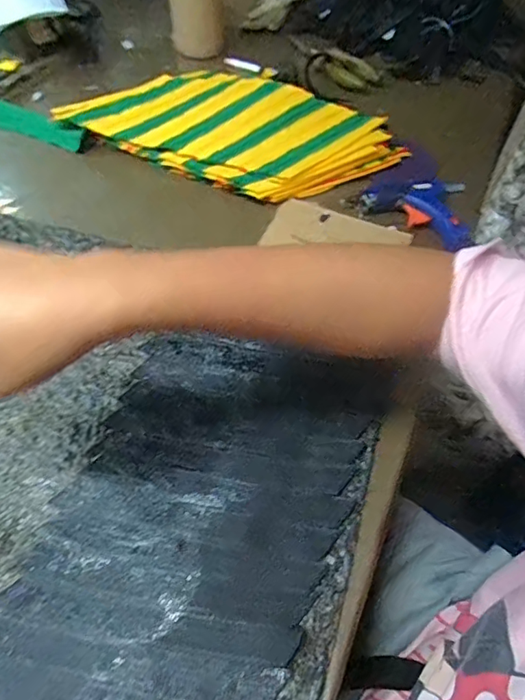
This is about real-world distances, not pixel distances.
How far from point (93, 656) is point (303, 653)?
0.457 feet

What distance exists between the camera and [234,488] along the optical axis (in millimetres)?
392

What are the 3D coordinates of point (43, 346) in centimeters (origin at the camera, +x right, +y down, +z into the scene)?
(-10.5, -0.1, 24.9)

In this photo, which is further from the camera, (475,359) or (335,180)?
(335,180)

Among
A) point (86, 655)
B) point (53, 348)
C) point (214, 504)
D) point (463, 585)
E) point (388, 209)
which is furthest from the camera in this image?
point (388, 209)

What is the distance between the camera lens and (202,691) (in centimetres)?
31.0

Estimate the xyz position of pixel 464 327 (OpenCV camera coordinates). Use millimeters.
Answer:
(117, -13, 285)

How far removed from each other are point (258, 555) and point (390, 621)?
210 millimetres

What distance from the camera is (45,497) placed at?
0.390 m

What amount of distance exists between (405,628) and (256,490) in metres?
0.227

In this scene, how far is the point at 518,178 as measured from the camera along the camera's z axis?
503 mm

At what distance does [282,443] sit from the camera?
1.366 feet

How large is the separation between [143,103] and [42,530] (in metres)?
0.537

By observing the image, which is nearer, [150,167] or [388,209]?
[388,209]

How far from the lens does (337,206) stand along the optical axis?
0.599m

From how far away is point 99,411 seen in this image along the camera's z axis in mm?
435

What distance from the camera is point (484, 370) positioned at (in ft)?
0.930

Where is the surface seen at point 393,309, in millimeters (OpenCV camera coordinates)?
(78, -24, 298)

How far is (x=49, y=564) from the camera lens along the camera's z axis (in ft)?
1.175

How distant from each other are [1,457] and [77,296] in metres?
0.229

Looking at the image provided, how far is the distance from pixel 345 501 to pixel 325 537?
3.4 cm

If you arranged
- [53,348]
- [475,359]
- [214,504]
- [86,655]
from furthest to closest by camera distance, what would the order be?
[214,504]
[86,655]
[475,359]
[53,348]

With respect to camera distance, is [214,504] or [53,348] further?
[214,504]
